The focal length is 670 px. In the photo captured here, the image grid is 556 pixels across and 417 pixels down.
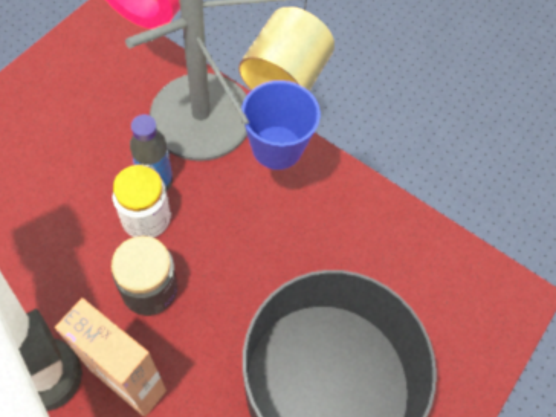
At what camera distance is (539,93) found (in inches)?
80.01

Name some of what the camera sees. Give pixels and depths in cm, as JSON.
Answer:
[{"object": "cup", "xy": [280, 122], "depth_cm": 82.4}, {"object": "box", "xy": [113, 356], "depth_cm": 63.6}, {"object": "mug", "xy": [287, 49], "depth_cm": 77.4}, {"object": "jar", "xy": [144, 275], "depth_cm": 76.1}]

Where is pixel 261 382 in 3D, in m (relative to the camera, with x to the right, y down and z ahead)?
(-0.020, 0.204, 0.806)

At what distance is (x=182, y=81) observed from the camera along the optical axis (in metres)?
0.981

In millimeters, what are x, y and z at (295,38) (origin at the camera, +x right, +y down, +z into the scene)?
(21, -201, 781)

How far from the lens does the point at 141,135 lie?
2.589 ft

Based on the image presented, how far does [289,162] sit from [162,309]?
239 millimetres

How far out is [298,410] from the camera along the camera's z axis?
79.5 centimetres

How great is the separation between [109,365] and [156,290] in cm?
15.1

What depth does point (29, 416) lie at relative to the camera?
51.7 cm

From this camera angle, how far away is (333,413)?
2.611ft

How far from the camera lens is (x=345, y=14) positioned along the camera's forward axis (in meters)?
2.138

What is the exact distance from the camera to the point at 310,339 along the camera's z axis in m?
0.832
